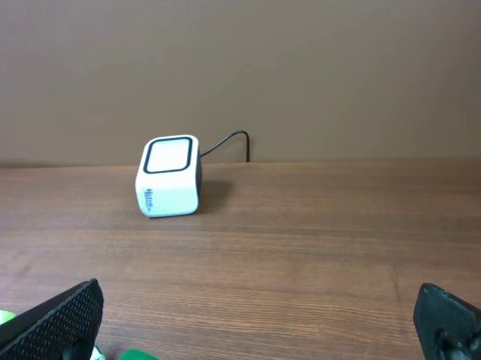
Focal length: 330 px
**Question:** How far is the fingertip position from the small white barcode scanner located at x=168, y=174?
**Answer:** around 40.1cm

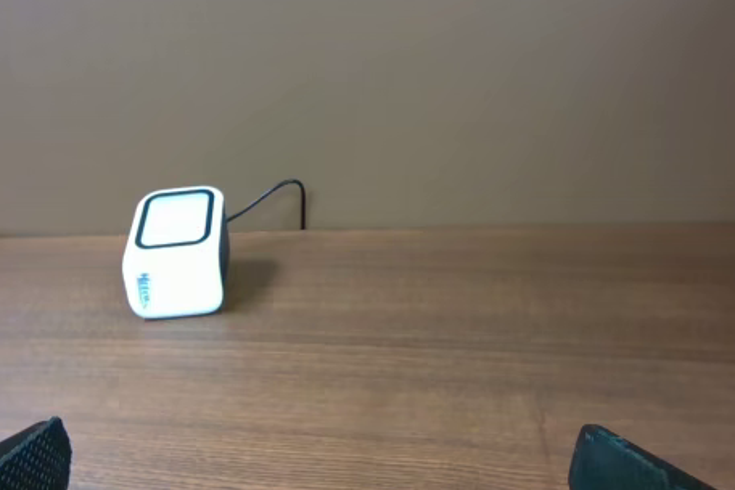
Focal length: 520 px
**Question:** How far is the fingertip position from the small white barcode scanner located at x=176, y=249?
**Answer:** around 40.1cm

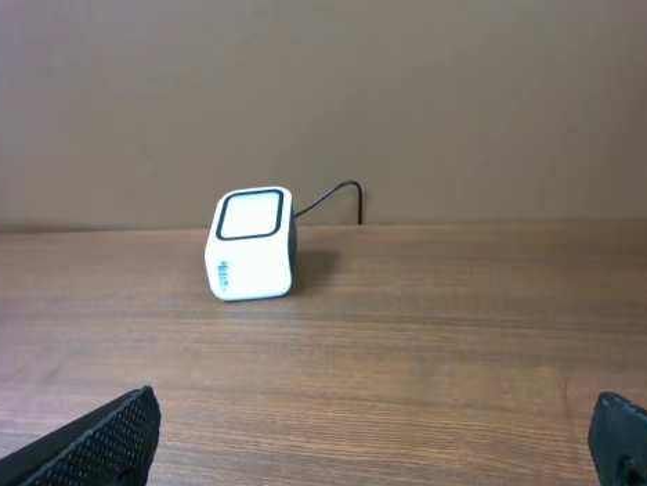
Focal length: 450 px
**Question:** How far is the fingertip position from the small white barcode scanner located at x=250, y=243?
**Answer:** around 40.1cm

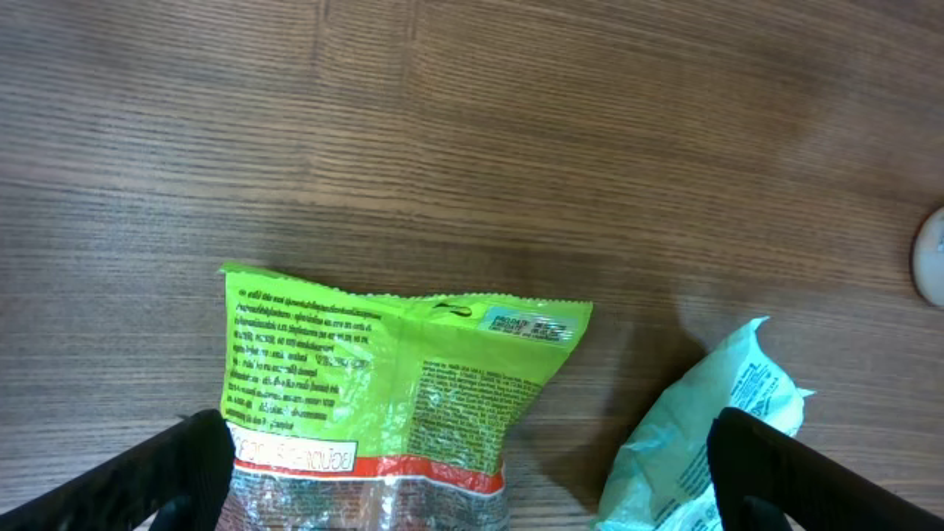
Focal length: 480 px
**Question:** How far is the fingertip position from the pale teal plastic packet located at x=660, y=491?
**Answer:** around 16.1cm

